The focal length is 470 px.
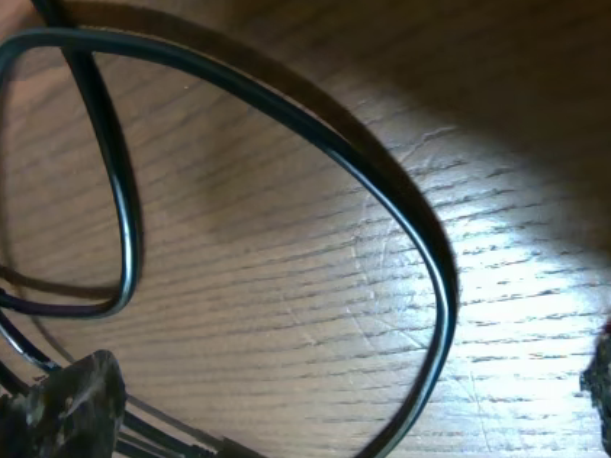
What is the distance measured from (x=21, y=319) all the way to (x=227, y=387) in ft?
0.28

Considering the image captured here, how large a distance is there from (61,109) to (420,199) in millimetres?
91

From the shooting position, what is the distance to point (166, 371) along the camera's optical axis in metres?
0.15

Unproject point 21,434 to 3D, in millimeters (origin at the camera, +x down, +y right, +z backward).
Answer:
(30, -41, -71)

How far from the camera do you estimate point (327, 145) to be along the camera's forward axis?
0.301 feet

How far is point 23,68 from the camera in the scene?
121 millimetres

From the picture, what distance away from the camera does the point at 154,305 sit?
0.14 m

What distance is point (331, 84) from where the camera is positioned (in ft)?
0.29

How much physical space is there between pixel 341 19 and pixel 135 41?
4.4 centimetres

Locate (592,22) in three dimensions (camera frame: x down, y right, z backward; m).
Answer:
(-0.031, 0.043, -0.067)

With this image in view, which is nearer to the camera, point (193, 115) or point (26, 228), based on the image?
point (193, 115)

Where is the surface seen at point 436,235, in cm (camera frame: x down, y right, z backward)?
(0.1, 2.7, -9.4)

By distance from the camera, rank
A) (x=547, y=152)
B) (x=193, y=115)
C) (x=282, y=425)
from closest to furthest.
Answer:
1. (x=547, y=152)
2. (x=193, y=115)
3. (x=282, y=425)

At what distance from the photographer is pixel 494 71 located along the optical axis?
7.6 cm

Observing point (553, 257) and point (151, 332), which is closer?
point (553, 257)

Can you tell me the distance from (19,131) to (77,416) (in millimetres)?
84

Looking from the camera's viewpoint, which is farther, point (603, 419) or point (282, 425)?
point (282, 425)

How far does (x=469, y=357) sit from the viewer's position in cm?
10.3

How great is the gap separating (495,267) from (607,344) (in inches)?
1.02

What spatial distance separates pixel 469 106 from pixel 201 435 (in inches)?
5.49

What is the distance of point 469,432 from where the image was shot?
0.371ft

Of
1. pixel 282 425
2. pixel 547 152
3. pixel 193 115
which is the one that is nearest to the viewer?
pixel 547 152

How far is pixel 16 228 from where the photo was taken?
0.500 ft
